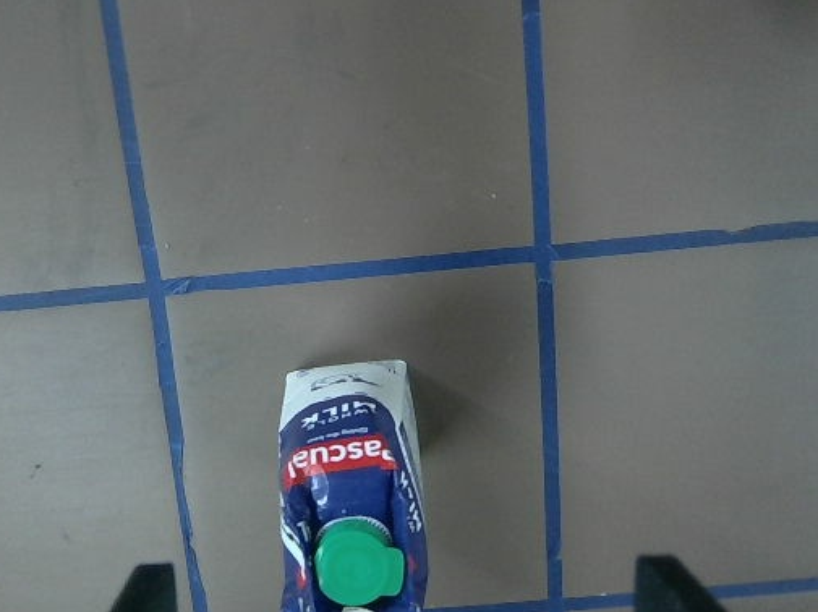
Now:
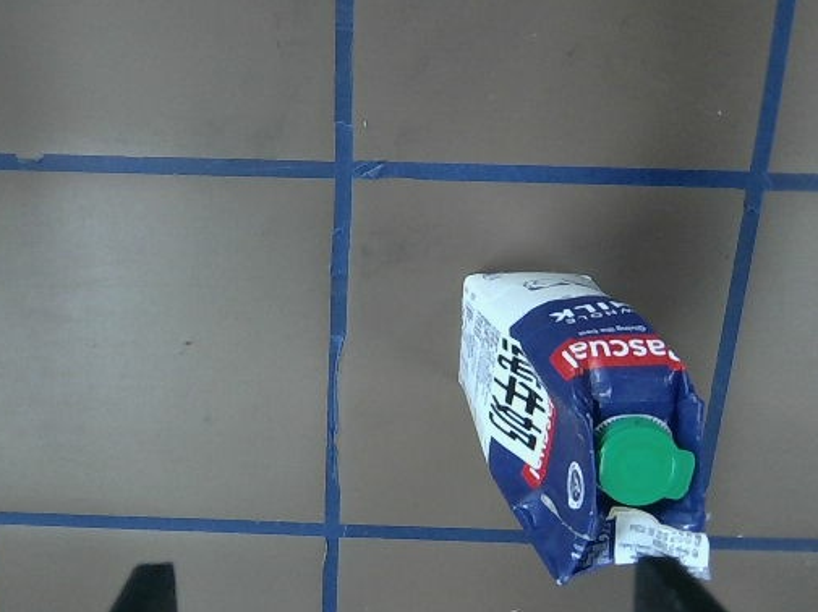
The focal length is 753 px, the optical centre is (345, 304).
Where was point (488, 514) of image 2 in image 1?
hidden
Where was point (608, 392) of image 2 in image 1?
[324, 498]
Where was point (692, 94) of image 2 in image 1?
[465, 182]
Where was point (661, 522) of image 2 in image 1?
out of view
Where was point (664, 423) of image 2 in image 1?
[380, 522]
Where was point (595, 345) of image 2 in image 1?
[315, 453]
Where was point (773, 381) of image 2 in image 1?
[601, 439]
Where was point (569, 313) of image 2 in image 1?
[315, 417]
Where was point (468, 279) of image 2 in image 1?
[288, 376]
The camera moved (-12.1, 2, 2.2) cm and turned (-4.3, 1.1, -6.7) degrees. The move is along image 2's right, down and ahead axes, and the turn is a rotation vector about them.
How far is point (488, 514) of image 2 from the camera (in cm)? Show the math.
In image 1: hidden, so can't triangulate
Depth ~ 49.7 cm
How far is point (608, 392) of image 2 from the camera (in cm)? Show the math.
In image 1: (324, 498)
Lens distortion: small
With the camera's turn undone = (324, 498) rotated by (4.3, -1.1, 6.7) degrees = (291, 435)
Parallax in x = 291 - 608 = -317 px
Pixels from centre = 291 - 345 = -54 px
Depth = (focal length * move right - pixels from centre * move ahead) / parallax = (753 * (-12.1) - (-54) * 2.2) / (-317) = (-9111.3 - (-118.8)) / (-317) = -8992.5 / (-317) = 28.4 cm
